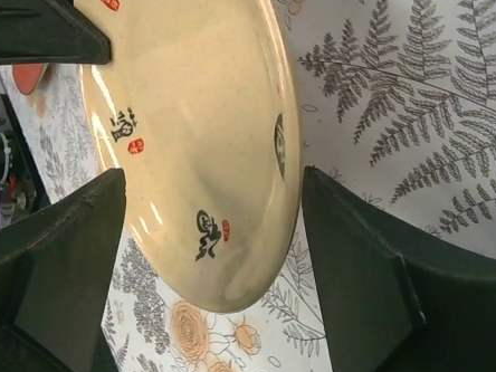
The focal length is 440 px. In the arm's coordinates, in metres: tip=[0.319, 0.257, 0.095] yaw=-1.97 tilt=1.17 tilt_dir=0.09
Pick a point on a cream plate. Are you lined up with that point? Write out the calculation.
Cream plate: at (190, 107)
Spot straight below the gripper: (227, 176)
Gap right in the image ≈ -0.019 m
Gap up in the image ≈ 0.025 m
Image right, in the arm's axes = (cos(yaw), sin(yaw)) = (cos(-1.97), sin(-1.97)) = (-0.389, -0.921)
Image up, in the arm's axes = (-sin(yaw), cos(yaw)) = (0.921, -0.389)
Move = gap right · image right + gap up · image up = -0.019 · (-0.389, -0.921) + 0.025 · (0.921, -0.389) = (0.030, 0.008) m
Target = tip + move = (0.319, 0.257) + (0.030, 0.008) = (0.349, 0.265) m
Length of the move = √(0.030² + 0.008²) = 0.031 m
Lined up (within 0.02 m)? 0.031 ≥ 0.02, so no
